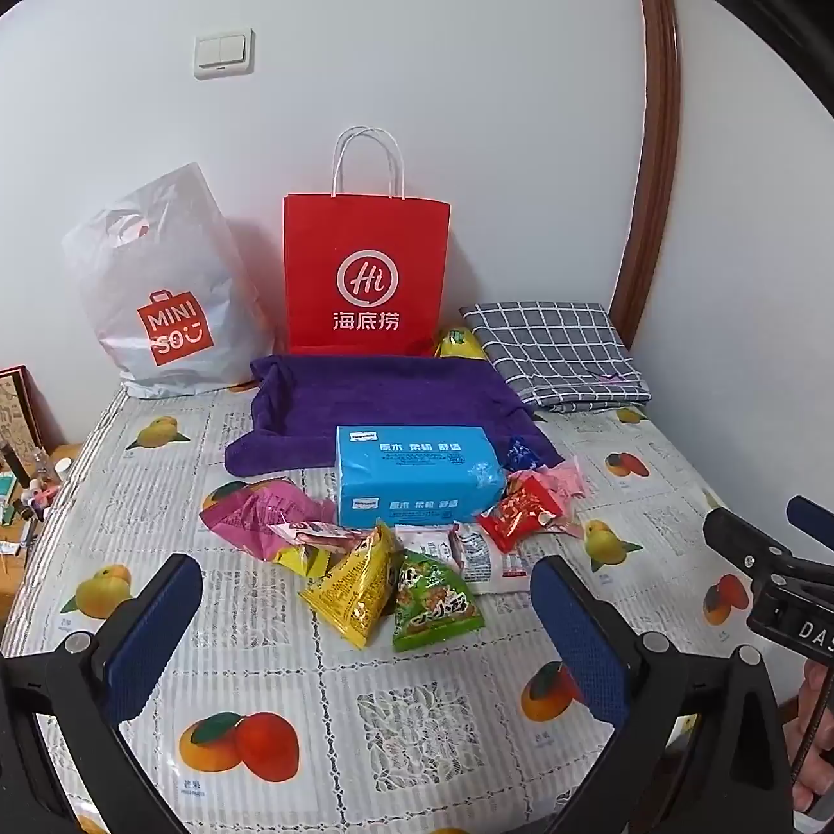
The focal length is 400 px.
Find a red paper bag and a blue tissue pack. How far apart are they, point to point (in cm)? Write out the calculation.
Red paper bag: pixel (364, 258), depth: about 49.5 cm
Blue tissue pack: pixel (396, 473), depth: about 34.6 cm
Gap in the image plane: about 28.0 cm
Depth gap = 49.5 - 34.6 = 14.9 cm
Straight-line distance = sqrt(gap in the image plane^2 + depth gap^2) = sqrt(28.0^2 + 14.9^2) = 31.7 cm
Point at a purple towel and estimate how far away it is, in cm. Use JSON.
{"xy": [307, 395], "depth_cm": 54.4}
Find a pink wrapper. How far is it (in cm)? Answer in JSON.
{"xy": [243, 519], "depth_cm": 30.1}
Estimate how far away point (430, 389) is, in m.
0.574
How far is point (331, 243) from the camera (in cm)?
47.5
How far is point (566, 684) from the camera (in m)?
0.241
